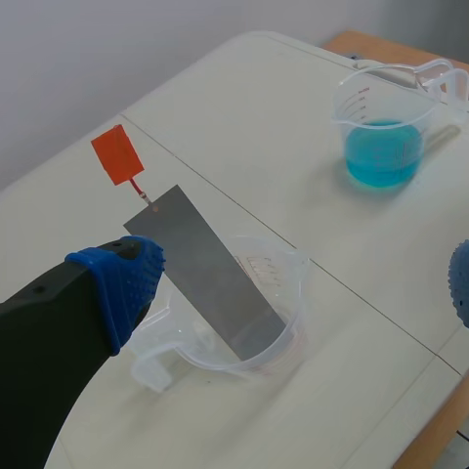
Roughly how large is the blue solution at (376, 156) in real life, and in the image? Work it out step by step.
Actual size ≈ 6.9 cm
Opposite edges: (346, 158), (420, 155)
Size in the image = √((420 − 346)² + (158 − 155)²) = 74 px
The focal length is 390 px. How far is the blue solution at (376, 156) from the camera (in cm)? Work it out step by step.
Distance from the camera = focal length × actual size / size in the image = 390 × 6.9 / 74 = 36.4 cm
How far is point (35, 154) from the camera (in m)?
0.640
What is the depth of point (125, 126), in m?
0.523
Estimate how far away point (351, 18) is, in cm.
95.8
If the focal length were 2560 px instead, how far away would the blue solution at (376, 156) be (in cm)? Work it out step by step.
Distance from the camera = focal length × actual size / size in the image = 2560 × 6.9 / 74 = 238.7 cm
